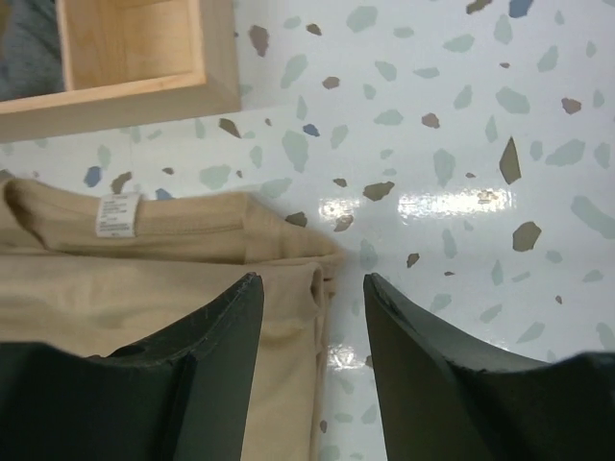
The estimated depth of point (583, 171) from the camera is 217 mm.
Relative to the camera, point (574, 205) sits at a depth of 218 mm.
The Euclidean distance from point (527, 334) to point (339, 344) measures 114 mm.
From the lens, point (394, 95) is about 230 mm away.
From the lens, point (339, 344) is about 243 mm away.
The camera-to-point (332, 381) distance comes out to 246 mm.
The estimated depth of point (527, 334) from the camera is 226 mm.
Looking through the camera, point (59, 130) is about 252 mm away.
